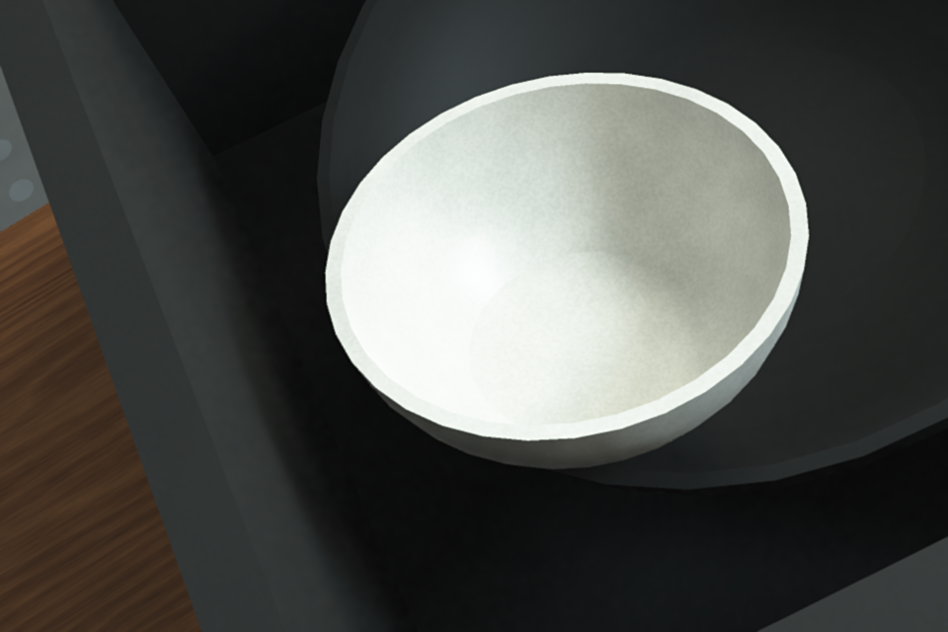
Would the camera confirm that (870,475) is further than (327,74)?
No

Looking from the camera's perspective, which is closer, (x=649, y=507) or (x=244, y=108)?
(x=649, y=507)

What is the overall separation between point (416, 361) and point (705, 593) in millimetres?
118

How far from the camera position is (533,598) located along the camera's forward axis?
38.1cm

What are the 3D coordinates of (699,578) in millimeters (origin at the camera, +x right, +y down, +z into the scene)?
(56, 65, 376)

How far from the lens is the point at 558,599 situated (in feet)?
1.247

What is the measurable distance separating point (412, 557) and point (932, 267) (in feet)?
0.497

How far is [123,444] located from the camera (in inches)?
16.75

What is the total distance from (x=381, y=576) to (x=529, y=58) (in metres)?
0.131

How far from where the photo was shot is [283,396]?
344 mm

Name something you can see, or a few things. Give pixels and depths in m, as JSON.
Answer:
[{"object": "bowl", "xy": [569, 268], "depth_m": 0.317}]

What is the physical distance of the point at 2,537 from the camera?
0.420 m

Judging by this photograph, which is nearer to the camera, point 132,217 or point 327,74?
point 132,217

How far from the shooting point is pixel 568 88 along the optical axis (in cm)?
30.8

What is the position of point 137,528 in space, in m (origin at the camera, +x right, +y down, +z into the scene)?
(-0.091, 0.058, 0.414)

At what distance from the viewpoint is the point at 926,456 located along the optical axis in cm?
37.9

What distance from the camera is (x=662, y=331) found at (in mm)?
302

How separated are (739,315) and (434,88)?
4.34 inches
